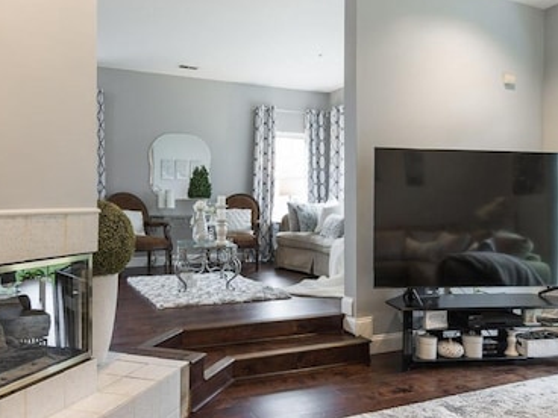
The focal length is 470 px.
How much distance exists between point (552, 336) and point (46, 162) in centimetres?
341

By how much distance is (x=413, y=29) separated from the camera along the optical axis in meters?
3.61

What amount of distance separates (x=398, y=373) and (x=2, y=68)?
2.80 m

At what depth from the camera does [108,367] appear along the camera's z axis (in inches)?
94.6

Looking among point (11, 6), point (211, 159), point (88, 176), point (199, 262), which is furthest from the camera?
point (211, 159)

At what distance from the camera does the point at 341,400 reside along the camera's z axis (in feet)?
8.85

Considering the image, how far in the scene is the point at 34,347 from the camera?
188 cm

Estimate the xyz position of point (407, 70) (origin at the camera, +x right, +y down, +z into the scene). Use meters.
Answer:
(0.97, -1.05, 3.60)

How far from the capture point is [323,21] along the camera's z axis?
453 centimetres

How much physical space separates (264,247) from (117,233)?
4809 millimetres

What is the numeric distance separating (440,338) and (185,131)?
467 centimetres

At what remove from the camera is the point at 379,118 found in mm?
3505

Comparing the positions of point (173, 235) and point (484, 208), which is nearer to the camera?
point (484, 208)

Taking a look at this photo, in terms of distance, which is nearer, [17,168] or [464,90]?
[17,168]

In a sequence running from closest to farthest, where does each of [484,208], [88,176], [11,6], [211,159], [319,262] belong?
[11,6] → [88,176] → [484,208] → [319,262] → [211,159]

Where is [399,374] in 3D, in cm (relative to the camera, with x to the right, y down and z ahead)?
(79, 109, 311)

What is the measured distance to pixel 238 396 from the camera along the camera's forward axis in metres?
2.74

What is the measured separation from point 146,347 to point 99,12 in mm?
3193

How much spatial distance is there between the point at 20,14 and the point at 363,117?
7.60 feet

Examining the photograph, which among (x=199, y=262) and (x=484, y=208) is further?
(x=199, y=262)

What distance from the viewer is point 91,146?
2.08 meters

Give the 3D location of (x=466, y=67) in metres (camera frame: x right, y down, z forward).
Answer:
(1.52, -1.15, 3.86)

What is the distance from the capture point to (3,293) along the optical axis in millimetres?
1744
